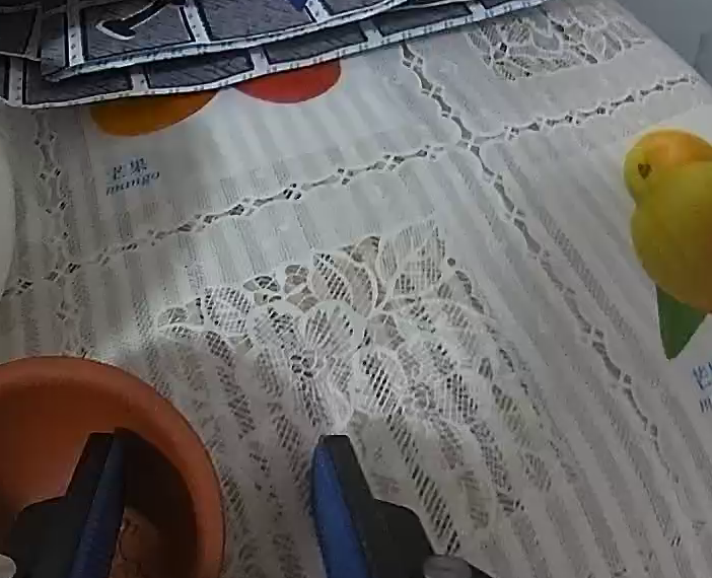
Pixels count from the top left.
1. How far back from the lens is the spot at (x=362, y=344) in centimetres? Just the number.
14.6
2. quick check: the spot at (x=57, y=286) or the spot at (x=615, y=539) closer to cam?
spot at (x=615, y=539)
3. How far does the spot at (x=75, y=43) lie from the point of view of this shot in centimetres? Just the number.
17.4
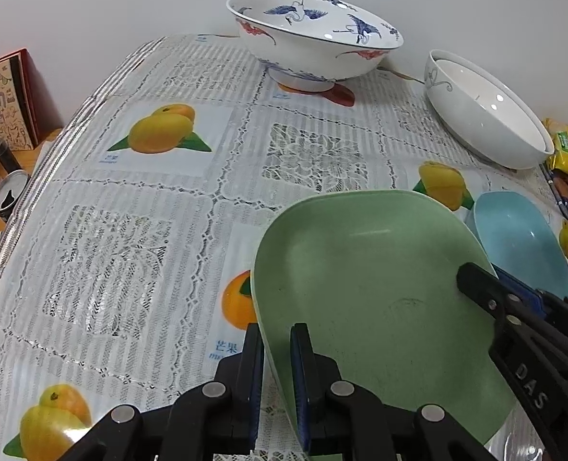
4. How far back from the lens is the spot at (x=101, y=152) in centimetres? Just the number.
20.5
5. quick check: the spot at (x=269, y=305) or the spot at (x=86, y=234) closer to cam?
spot at (x=269, y=305)
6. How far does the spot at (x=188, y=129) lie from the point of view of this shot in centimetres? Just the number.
22.8
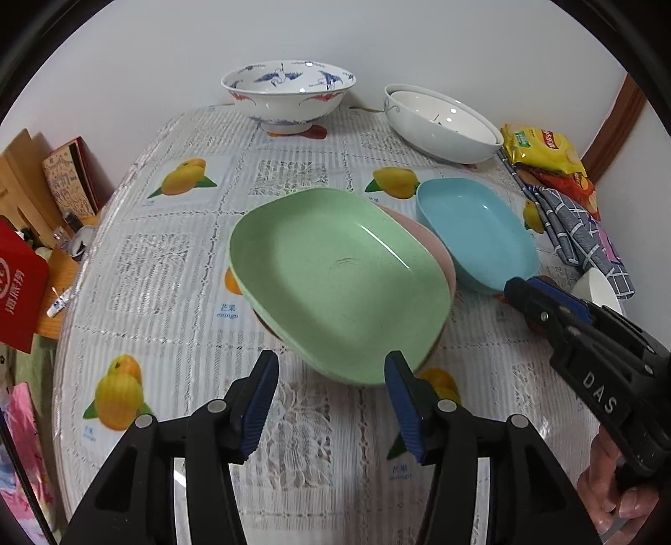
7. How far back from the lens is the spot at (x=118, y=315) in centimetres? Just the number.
16.9
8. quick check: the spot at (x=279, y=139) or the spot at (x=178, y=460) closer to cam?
spot at (x=178, y=460)
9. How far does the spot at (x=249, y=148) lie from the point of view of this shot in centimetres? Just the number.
27.9
